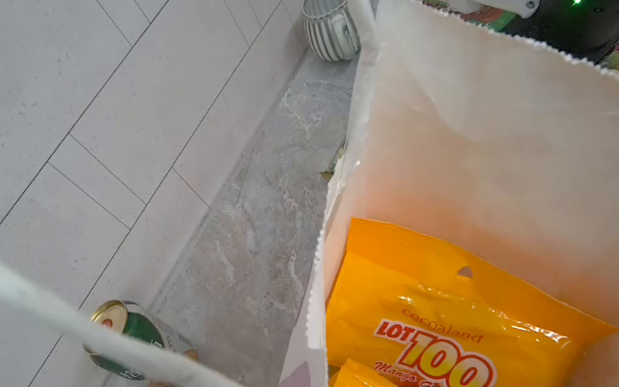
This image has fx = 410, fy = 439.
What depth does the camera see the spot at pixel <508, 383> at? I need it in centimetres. 21.6 centimeters.
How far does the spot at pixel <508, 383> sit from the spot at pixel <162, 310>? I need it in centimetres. 43.4 centimeters.
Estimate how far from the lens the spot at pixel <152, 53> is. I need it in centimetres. 53.8 centimeters.
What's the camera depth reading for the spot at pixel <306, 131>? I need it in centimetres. 61.3 centimeters.
